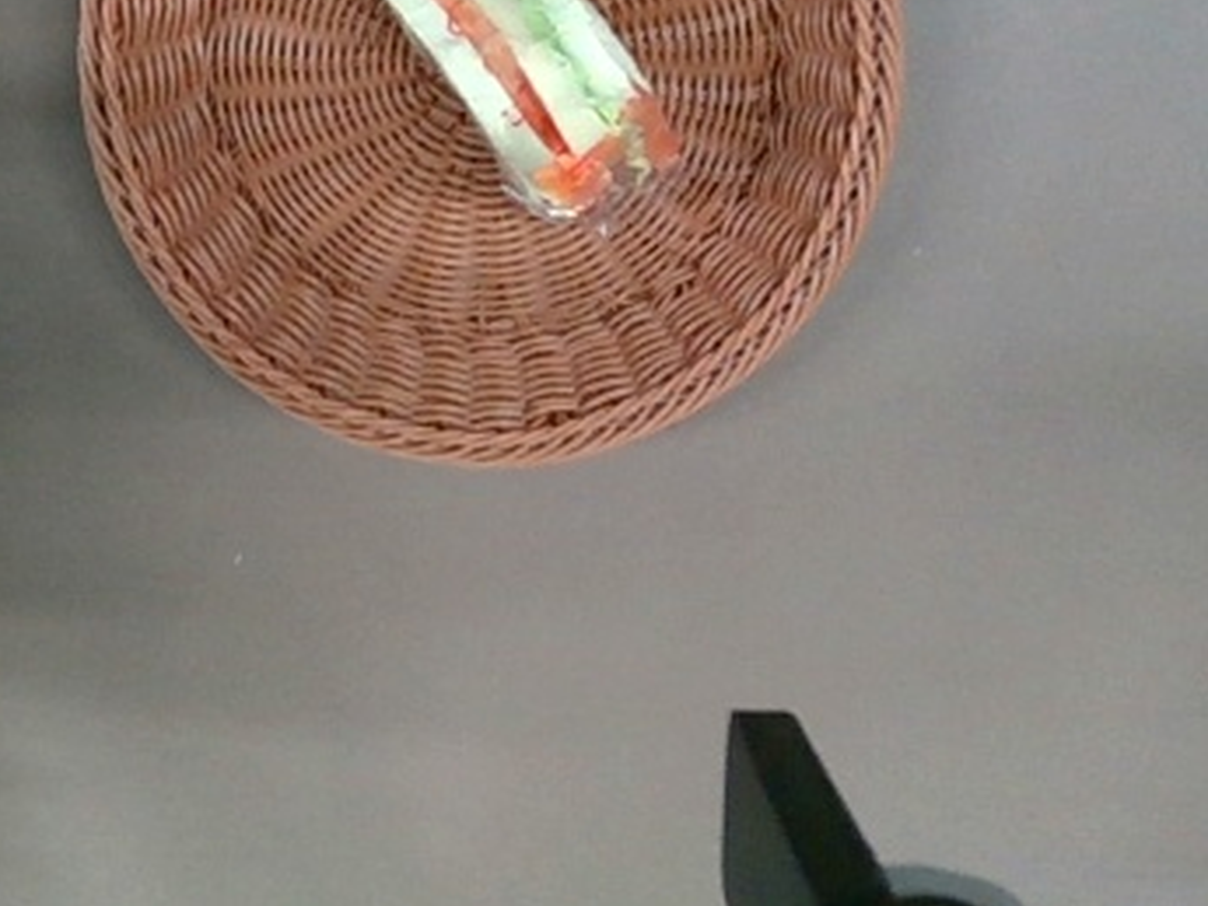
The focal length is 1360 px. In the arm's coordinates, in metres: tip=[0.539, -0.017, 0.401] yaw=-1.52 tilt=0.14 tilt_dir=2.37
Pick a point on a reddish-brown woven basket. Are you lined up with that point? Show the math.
Reddish-brown woven basket: at (302, 190)
Going straight down, the gripper lands at: (505, 177)
Error right in the picture ≈ -0.081 m
Error up in the picture ≈ -0.006 m
Picture right, in the arm's axes = (cos(yaw), sin(yaw)) = (cos(-1.52), sin(-1.52)) = (0.051, -0.999)
Picture up, in the arm's axes = (-sin(yaw), cos(yaw)) = (0.999, 0.051)
Move = error right × picture right + error up × picture up = -0.081 × (0.051, -0.999) + (-0.006) × (0.999, 0.051) = (-0.010, 0.081) m
Target = tip + move = (0.539, -0.017) + (-0.010, 0.081) = (0.529, 0.064) m
Distance to move = √((-0.010)² + 0.081²) = 0.082 m
Lined up (within 0.02 m)? 0.082 ≥ 0.02, so no
